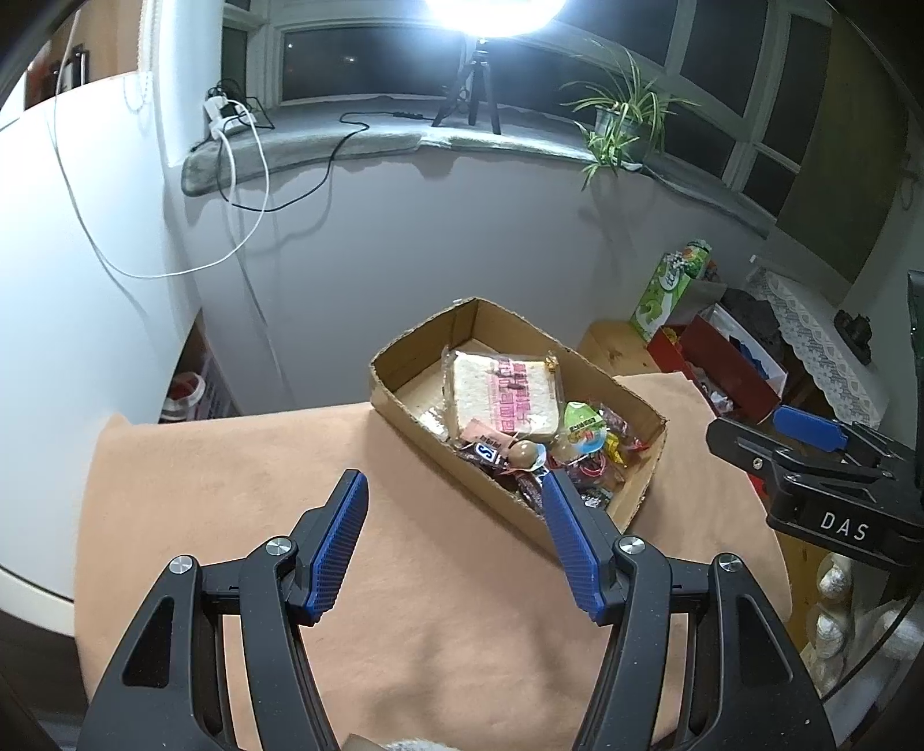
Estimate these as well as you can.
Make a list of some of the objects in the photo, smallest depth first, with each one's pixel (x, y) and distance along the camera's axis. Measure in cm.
- brown round candy: [524, 454]; 29.6 cm
- green snack packet: [585, 429]; 30.8 cm
- packaged white bread: [518, 397]; 32.8 cm
- cardboard box: [406, 375]; 37.0 cm
- green potted plant: [632, 115]; 46.5 cm
- red box: [701, 344]; 71.1 cm
- green white carton: [674, 272]; 75.0 cm

